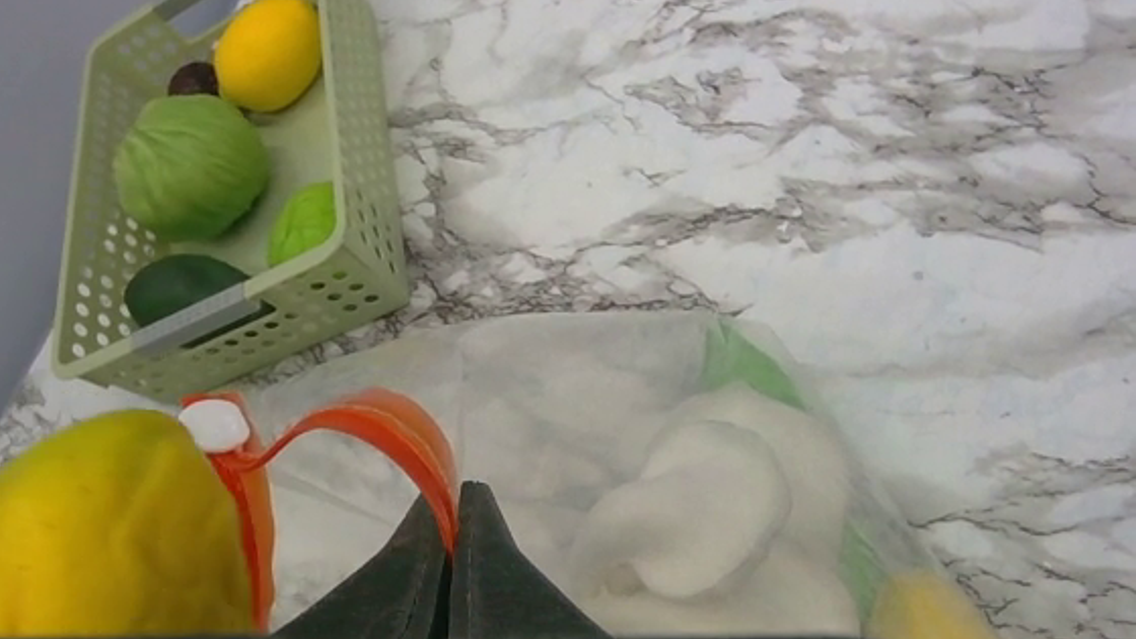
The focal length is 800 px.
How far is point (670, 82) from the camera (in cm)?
44.7
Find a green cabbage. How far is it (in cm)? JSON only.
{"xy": [191, 169], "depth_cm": 49.2}
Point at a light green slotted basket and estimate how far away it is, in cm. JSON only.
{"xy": [295, 303], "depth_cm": 43.2}
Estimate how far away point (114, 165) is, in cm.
50.3
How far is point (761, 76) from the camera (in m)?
0.421
